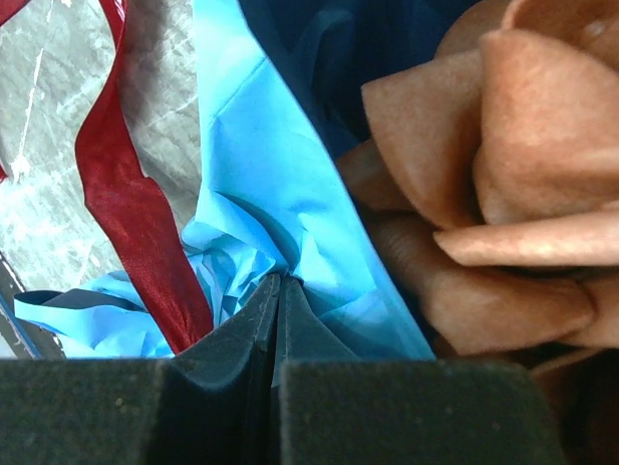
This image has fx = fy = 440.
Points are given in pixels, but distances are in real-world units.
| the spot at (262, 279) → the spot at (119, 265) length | 0.137 metres |
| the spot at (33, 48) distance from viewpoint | 0.213 metres |
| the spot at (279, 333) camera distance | 0.094 metres |
